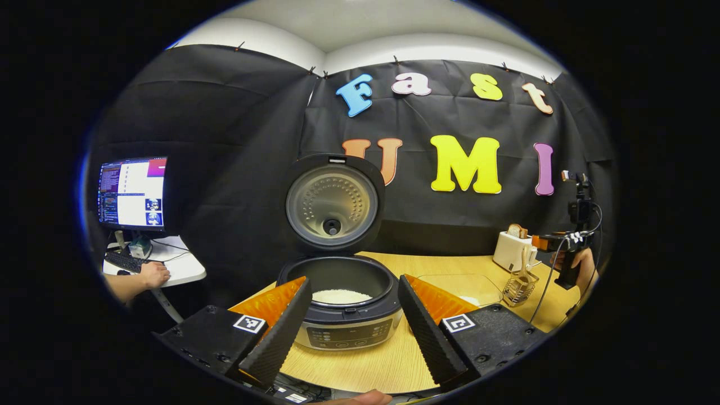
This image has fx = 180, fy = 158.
**Question:** The rice cooker near 340,309 vs pixel 331,248, which is nearer the lens?
**Answer:** rice cooker near 340,309

**Question:** Is pixel 426,205 farther from the camera than pixel 349,213? (Y/N)
**Answer:** Y

**Question:** distance camera pixel 457,116
I need it in mm. A rough figure will do.
**Answer:** 643

**Question:** Range to pixel 501,178 in mm? A rough figure will do.
**Answer:** 580

